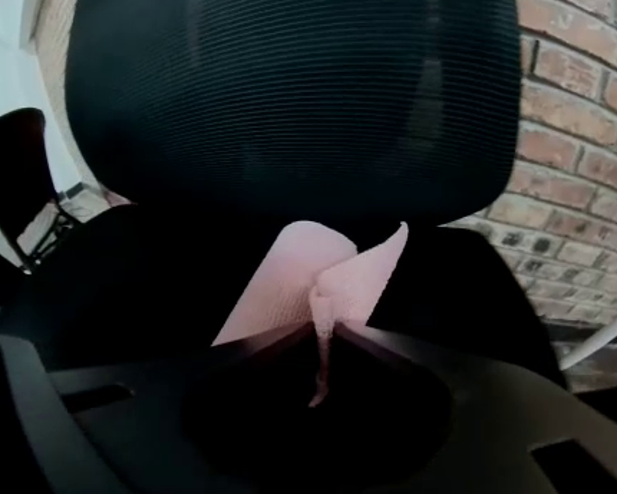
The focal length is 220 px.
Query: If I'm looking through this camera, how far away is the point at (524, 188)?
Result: approximately 219 mm
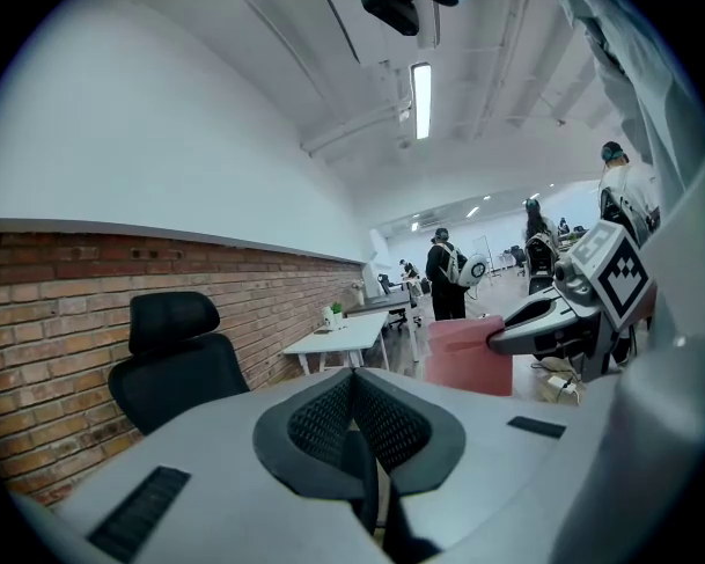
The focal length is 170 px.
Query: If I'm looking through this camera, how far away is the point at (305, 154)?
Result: approximately 1852 mm
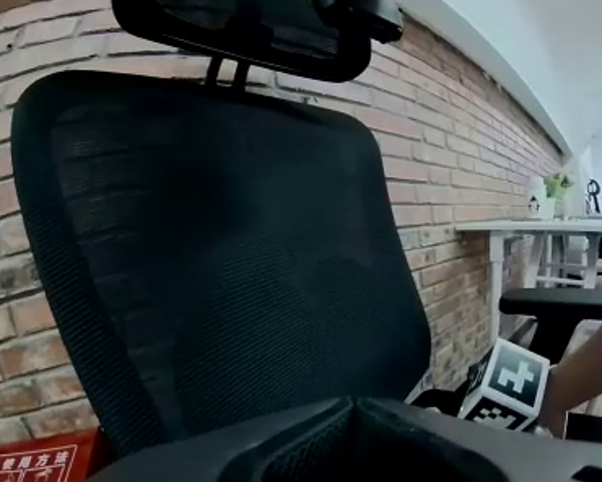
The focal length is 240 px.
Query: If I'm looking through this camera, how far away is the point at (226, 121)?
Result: approximately 334 mm
